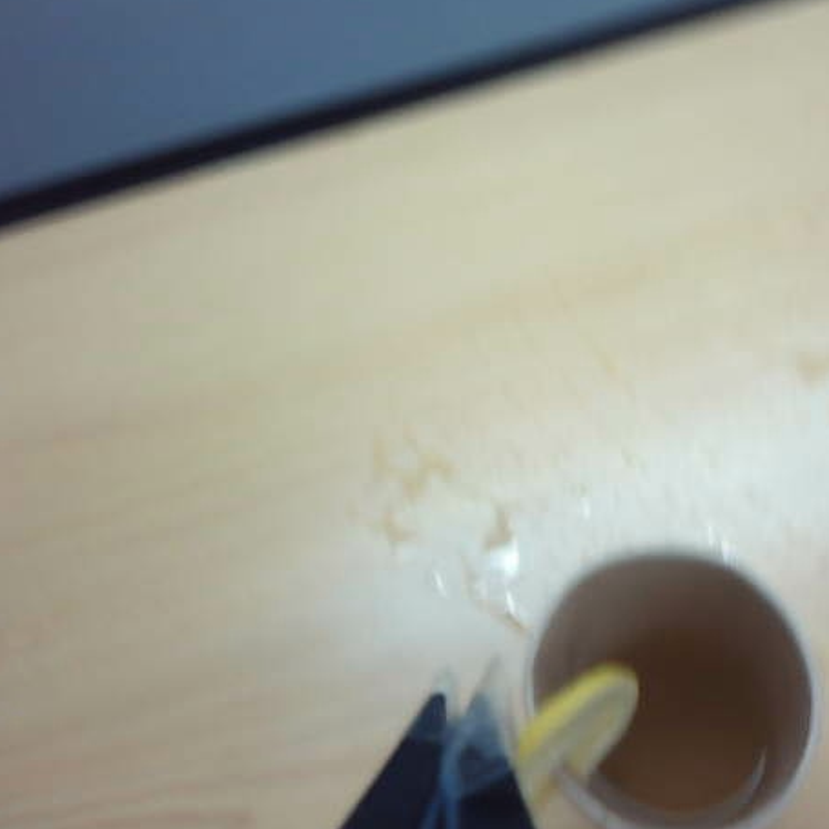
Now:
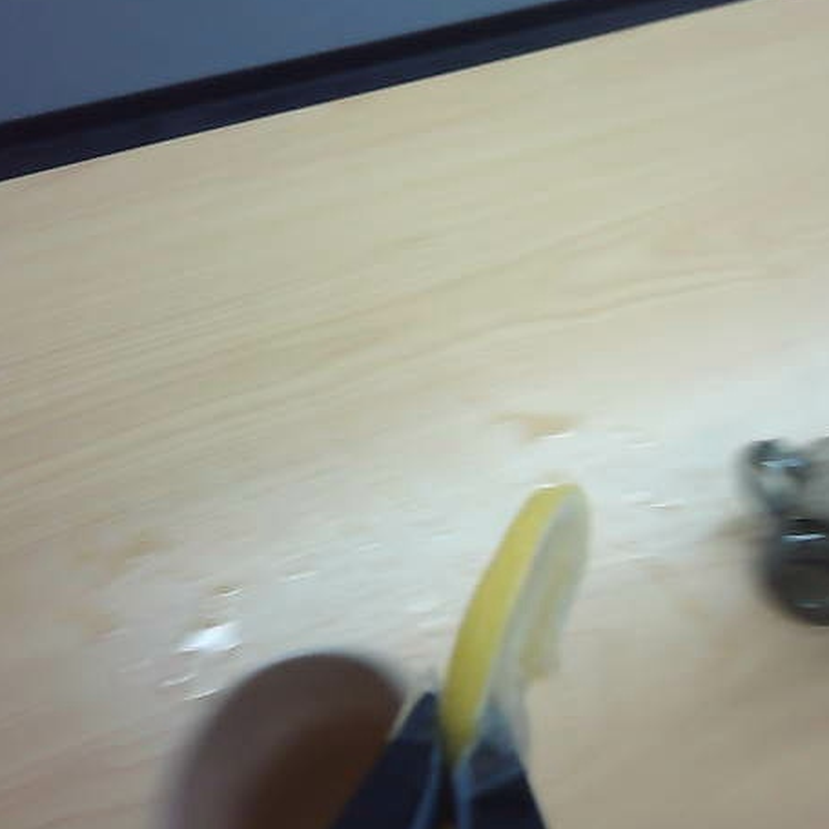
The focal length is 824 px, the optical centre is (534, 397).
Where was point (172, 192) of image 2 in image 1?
[438, 148]
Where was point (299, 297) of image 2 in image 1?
[564, 242]
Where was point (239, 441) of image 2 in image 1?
[516, 376]
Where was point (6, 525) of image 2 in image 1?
[312, 446]
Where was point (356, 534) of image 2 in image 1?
[635, 466]
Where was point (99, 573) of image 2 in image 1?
[396, 491]
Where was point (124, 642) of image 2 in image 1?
[423, 555]
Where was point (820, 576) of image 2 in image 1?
out of view
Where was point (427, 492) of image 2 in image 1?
[705, 428]
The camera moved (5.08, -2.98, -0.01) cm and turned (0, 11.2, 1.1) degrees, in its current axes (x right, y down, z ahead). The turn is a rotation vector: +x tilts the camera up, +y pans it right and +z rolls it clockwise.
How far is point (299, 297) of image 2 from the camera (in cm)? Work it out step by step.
Same point in image 1: (564, 242)
Lens distortion: small
With the camera's turn undone = (564, 242) rotated by (0, -11.2, -1.1) degrees = (399, 241)
Shift in x = 399 - 299 = 100 px
Pixels from centre = 399 - 534 = -135 px
Depth = (focal length * move right - pixels from centre * move ahead) / shift = (824 * 5.08 - (-135) * (-0.01)) / 100 = (4185.92 - 1.35) / 100 = 4184.57 / 100 = 41.8 cm
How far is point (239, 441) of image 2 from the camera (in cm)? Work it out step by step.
Same point in image 1: (516, 376)
Lens distortion: small
With the camera's turn undone = (516, 376) rotated by (0, -11.2, -1.1) degrees = (352, 377)
Shift in x = 352 - 239 = 113 px
Pixels from centre = 352 - 534 = -182 px
Depth = (focal length * move right - pixels from centre * move ahead) / shift = (824 * 5.08 - (-182) * (-0.01)) / 113 = (4185.92 - 1.82) / 113 = 4184.1 / 113 = 37.0 cm
